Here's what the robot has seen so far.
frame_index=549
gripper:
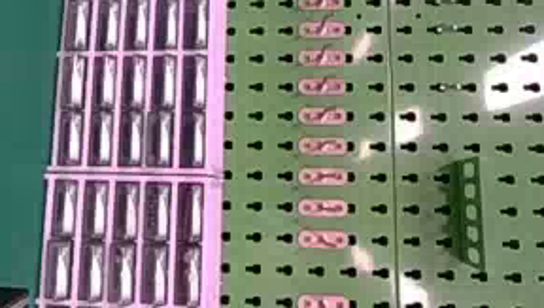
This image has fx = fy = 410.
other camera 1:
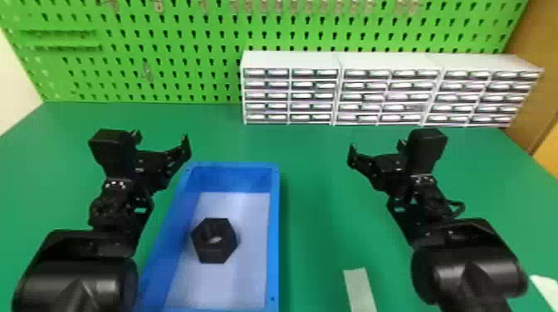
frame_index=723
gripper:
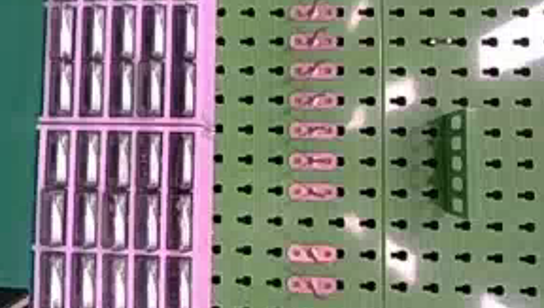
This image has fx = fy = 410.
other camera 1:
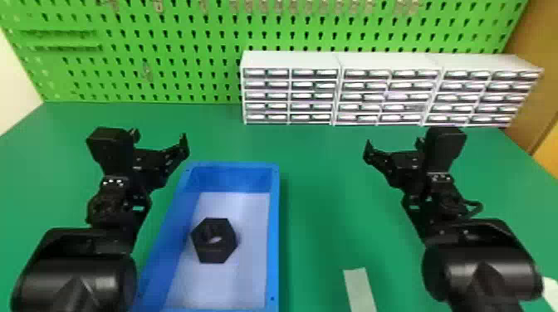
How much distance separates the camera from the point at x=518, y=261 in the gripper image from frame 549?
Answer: Approximately 66.5 centimeters
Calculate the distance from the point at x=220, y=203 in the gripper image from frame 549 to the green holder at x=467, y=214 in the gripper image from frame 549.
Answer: Approximately 36.9 centimeters
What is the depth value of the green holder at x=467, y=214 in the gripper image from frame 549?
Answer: Approximately 63.5 centimeters
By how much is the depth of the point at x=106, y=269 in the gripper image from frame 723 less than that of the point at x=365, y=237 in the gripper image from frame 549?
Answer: 15.2 centimeters
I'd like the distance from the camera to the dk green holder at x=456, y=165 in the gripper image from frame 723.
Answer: Approximately 66.0 centimeters
